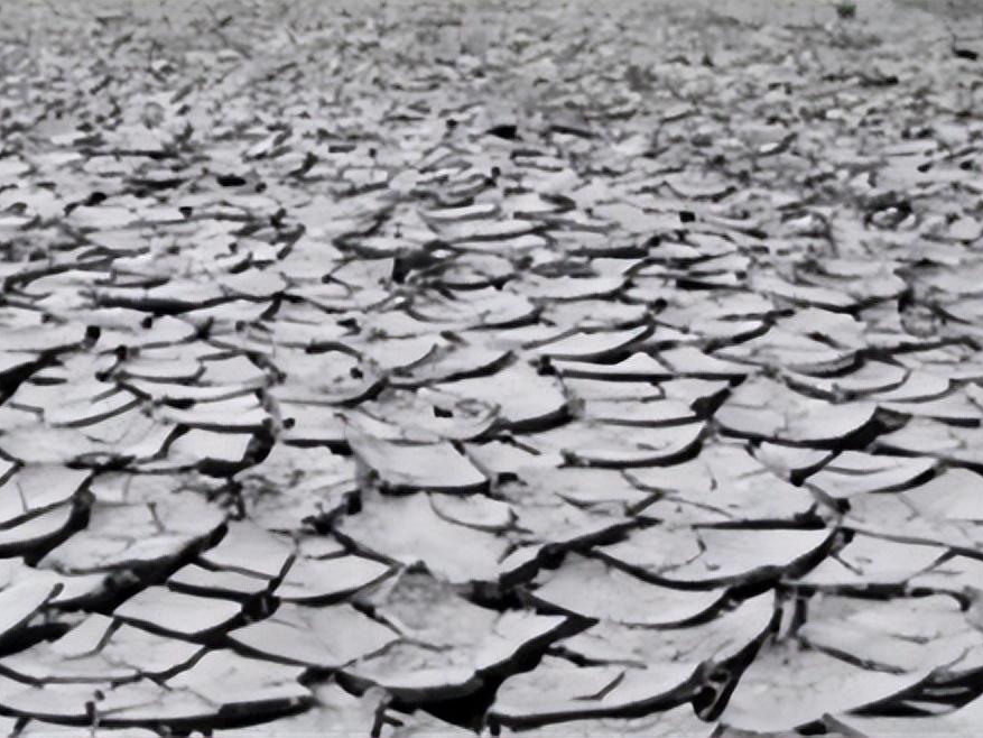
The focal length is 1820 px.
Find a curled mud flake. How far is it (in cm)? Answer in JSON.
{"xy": [716, 554], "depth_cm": 163.4}
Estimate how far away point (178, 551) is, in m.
1.637
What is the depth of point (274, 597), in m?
1.571
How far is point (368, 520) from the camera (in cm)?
169.5
